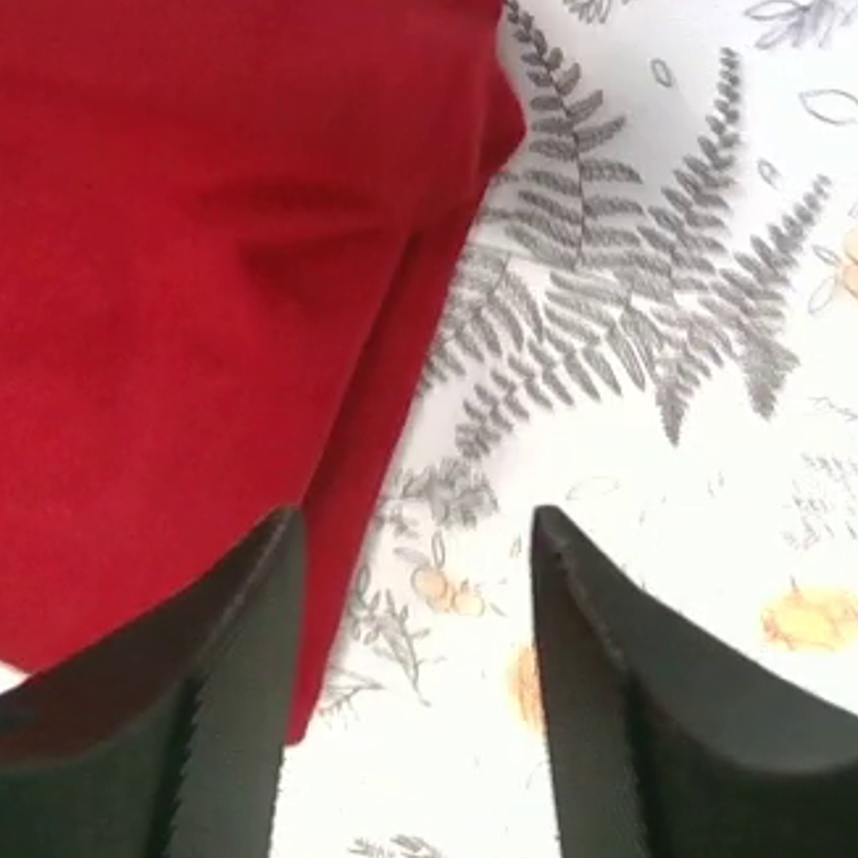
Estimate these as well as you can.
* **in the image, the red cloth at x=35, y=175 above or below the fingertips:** above
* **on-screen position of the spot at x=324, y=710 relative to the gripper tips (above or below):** below
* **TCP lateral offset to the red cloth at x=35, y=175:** left by 7.9 cm
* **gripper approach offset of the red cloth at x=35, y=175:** 8.9 cm
